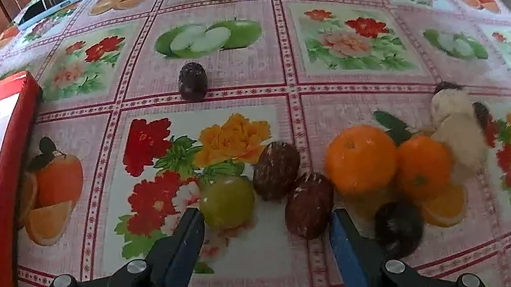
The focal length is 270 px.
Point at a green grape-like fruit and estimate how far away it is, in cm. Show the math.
Pixel: (226, 201)
Edge pixels: (225, 178), (230, 231)
Size in the image = sqrt((230 - 225)^2 + (231 - 178)^2) = 53 px
Actual size: about 2.5 cm
Distance from the camera = focal length * actual size / size in the image = 270 * 2.5 / 53 = 12.7 cm
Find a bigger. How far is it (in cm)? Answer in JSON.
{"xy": [360, 159], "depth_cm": 11.5}
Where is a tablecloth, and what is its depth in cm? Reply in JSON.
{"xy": [358, 65], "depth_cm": 18.5}
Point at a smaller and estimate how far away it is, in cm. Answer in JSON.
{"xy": [424, 168], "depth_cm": 11.4}
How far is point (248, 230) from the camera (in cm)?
12.6
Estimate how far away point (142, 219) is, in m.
0.128
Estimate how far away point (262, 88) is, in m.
0.173
